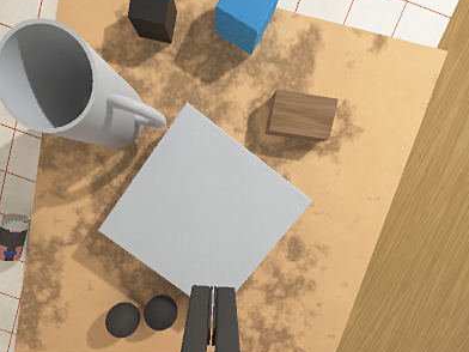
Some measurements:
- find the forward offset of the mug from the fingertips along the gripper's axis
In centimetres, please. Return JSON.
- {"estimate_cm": 12.4}
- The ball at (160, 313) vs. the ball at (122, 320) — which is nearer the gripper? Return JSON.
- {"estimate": "ball at (160, 313)"}
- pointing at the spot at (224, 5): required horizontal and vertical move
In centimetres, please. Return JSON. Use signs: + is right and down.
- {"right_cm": 0.5, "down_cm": -19.9}
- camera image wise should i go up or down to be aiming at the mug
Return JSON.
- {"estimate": "up"}
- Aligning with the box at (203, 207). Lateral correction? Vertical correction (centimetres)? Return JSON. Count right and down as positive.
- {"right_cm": -1.2, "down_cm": -2.2}
